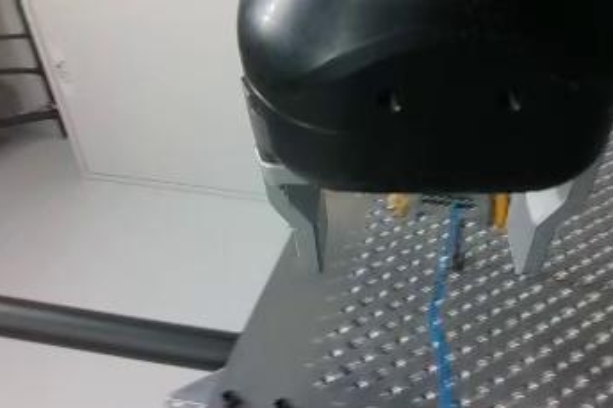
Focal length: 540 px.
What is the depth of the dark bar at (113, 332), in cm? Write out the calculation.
Real size ≈ 2.6 cm
Opposite edges: (110, 354), (116, 317)
Apparent size = √((116 - 110)² + (354 - 317)²) = 37 px
Depth = focal length × real size / apparent size = 540 × 2.6 / 37 = 37.9 cm
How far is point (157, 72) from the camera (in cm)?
146.8
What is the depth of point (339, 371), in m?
0.333
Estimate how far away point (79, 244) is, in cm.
148.3
